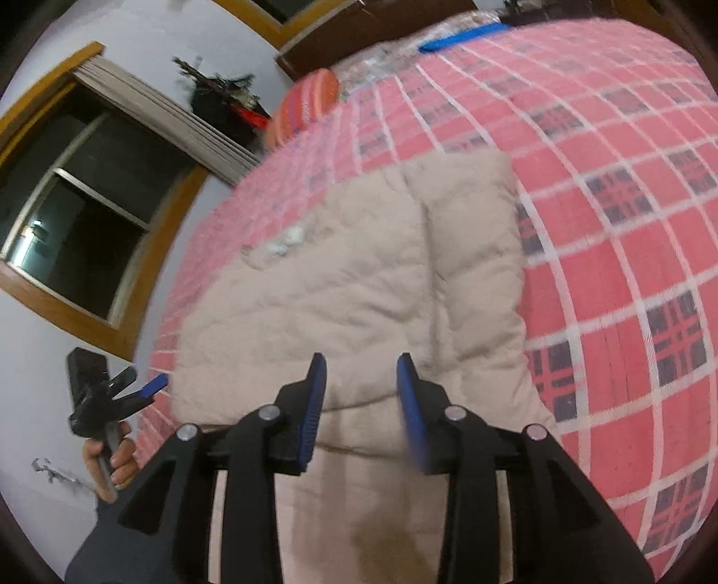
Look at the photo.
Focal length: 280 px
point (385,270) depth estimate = 18.6 cm
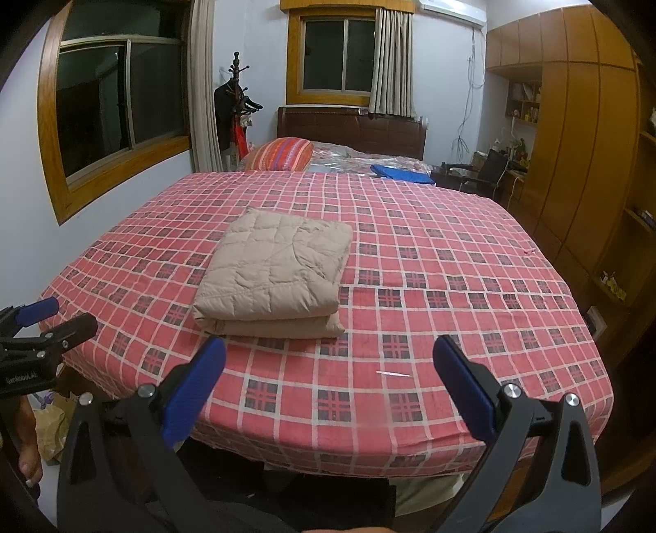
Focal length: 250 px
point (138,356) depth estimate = 28.3 cm
